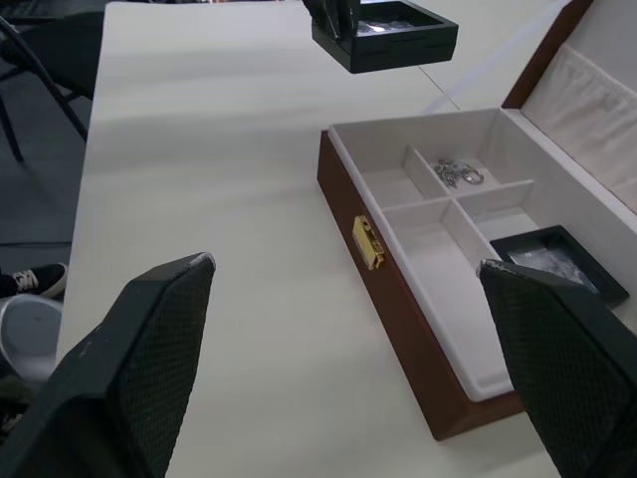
Question: From the camera's point of view, which is nearer: the point at [400, 159] or the point at [621, 127]?
Answer: The point at [621, 127]

Question: How far is the point at [560, 306] from me, looking through this camera?
Answer: 72 millimetres

Question: In the actual world, the point at [621, 127] is how far from the point at [444, 432]?
Answer: 252 millimetres

Question: Estimate the distance from the camera to the point at [300, 205].
Answer: 325 millimetres

